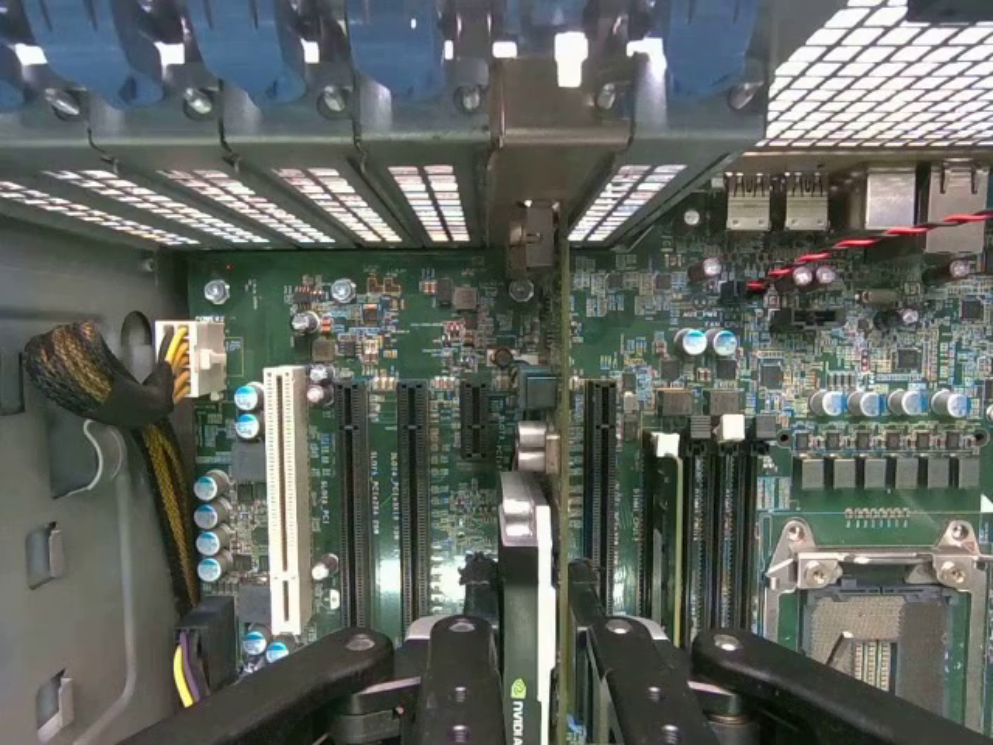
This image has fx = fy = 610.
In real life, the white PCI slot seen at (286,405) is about 8.6 centimeters long.
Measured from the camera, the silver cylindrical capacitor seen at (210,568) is 20.2 centimeters away.
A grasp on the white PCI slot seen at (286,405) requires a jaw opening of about 1.3 centimeters.
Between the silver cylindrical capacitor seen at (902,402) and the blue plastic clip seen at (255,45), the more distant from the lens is the silver cylindrical capacitor.
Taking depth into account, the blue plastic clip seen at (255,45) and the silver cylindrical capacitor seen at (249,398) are 13.7 centimeters apart.
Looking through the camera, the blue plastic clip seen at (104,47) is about 7.9 centimeters away.
